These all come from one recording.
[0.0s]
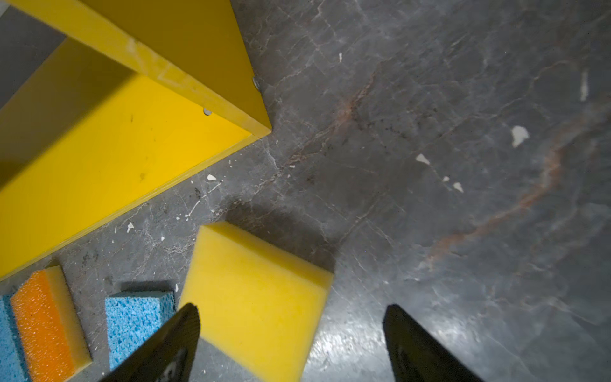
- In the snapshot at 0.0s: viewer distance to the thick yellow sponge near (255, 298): 13.8 cm
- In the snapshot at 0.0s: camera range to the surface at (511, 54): 11.9 cm
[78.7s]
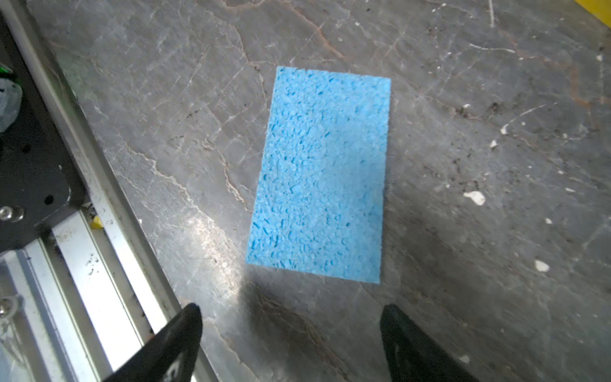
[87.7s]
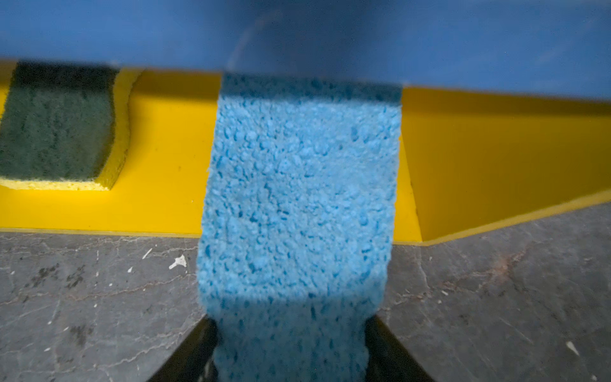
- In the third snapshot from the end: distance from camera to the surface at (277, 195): 16.6 cm
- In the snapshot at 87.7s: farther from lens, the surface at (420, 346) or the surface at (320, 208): the surface at (420, 346)
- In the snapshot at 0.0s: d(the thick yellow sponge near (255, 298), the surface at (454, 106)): 16.5 cm
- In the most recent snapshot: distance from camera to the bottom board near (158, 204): 14.7 cm
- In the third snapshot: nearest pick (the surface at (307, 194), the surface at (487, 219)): the surface at (307, 194)
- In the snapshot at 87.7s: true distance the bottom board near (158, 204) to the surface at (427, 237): 18.4 cm
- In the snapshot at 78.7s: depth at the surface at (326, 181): 13.0 cm
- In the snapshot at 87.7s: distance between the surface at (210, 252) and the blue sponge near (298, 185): 4.0 cm
